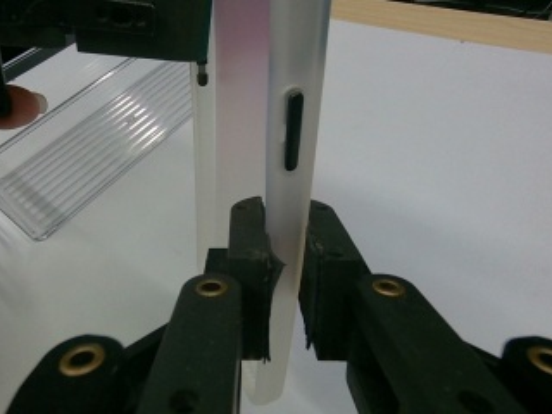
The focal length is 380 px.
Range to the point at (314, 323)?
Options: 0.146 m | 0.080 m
0.080 m
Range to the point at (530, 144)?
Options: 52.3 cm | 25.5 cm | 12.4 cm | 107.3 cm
25.5 cm
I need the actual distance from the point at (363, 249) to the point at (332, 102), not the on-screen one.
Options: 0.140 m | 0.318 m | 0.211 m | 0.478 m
0.140 m
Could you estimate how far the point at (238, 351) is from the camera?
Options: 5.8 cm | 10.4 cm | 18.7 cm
5.8 cm
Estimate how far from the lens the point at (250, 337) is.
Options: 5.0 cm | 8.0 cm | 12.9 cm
8.0 cm
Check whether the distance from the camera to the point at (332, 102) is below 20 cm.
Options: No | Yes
No
